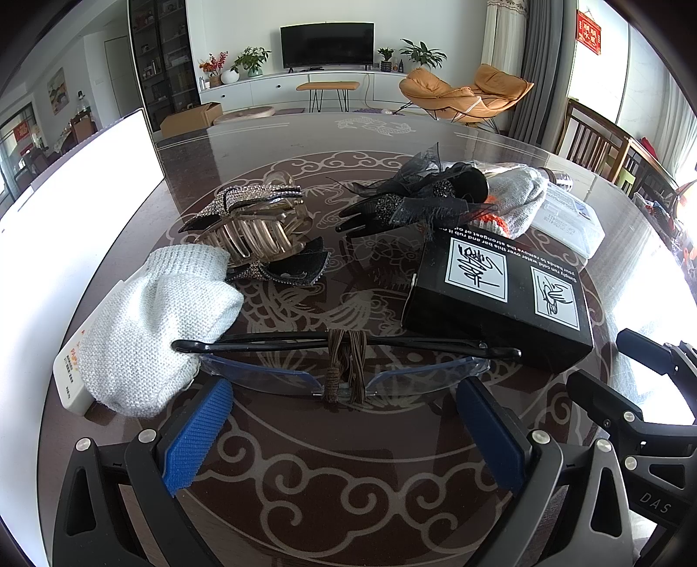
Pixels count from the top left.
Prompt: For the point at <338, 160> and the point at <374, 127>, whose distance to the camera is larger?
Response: The point at <374, 127>

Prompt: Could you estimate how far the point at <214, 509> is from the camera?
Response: ~87 mm

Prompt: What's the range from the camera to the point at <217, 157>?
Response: ~316 mm

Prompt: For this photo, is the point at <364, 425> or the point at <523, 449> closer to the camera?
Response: The point at <523, 449>

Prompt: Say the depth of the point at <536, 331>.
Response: ~98 mm

